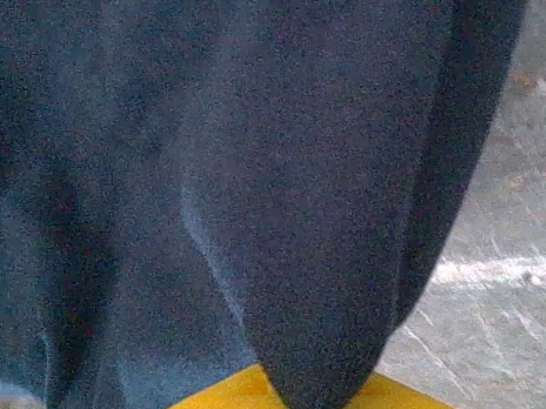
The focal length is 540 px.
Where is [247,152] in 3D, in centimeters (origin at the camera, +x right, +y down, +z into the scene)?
(-0.8, -1.8, 18.7)

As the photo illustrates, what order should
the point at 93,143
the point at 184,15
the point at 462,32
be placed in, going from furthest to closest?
the point at 93,143 → the point at 184,15 → the point at 462,32

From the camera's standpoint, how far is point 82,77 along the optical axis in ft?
0.834

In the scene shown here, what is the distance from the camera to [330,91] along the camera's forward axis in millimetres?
169

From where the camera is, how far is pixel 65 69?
260mm

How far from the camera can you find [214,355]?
0.760ft

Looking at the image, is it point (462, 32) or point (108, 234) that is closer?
point (462, 32)

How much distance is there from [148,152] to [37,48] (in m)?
0.083

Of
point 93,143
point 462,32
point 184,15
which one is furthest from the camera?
point 93,143

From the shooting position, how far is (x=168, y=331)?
0.246 meters

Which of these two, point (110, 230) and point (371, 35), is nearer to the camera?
point (371, 35)

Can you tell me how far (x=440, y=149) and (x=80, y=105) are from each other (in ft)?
0.567

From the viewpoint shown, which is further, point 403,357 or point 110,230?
point 110,230

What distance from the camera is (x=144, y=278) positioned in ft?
0.836

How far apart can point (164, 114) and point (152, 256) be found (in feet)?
0.216

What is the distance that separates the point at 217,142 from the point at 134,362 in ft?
0.402

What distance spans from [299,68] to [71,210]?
15.7 centimetres

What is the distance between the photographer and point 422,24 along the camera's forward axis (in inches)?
6.16

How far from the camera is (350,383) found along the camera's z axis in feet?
0.269

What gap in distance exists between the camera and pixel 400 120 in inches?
6.34

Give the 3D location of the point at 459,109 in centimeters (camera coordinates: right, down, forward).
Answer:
(5.9, -3.0, 16.5)

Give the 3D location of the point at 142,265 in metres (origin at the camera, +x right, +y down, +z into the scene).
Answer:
(-0.060, 0.028, 0.255)

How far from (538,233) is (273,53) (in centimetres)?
10.6
